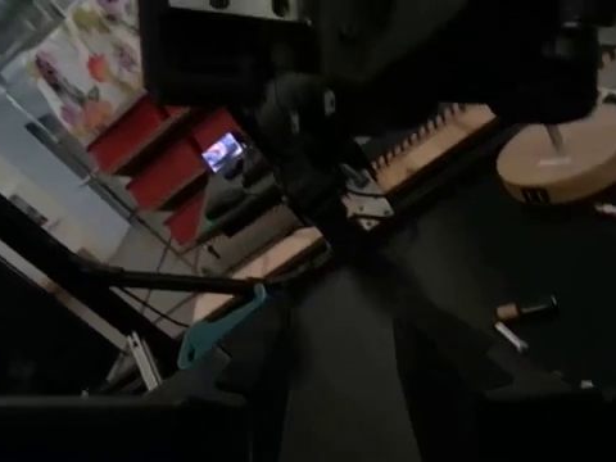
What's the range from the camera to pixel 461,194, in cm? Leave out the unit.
59
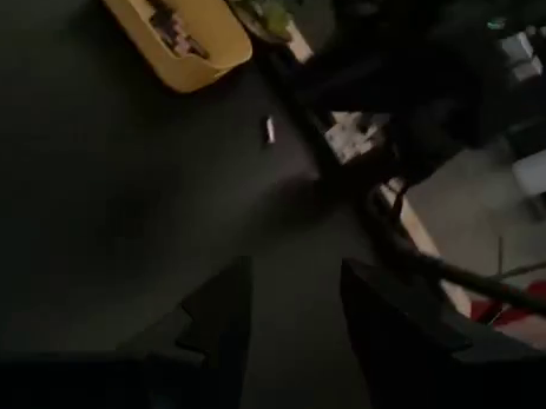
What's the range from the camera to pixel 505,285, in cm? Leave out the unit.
53
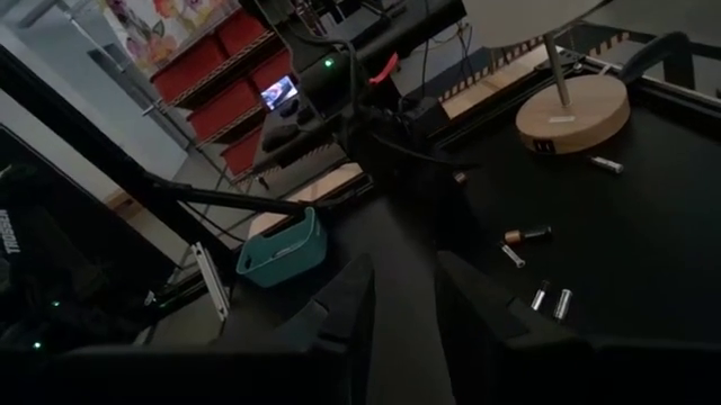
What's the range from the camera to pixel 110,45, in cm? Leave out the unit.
434
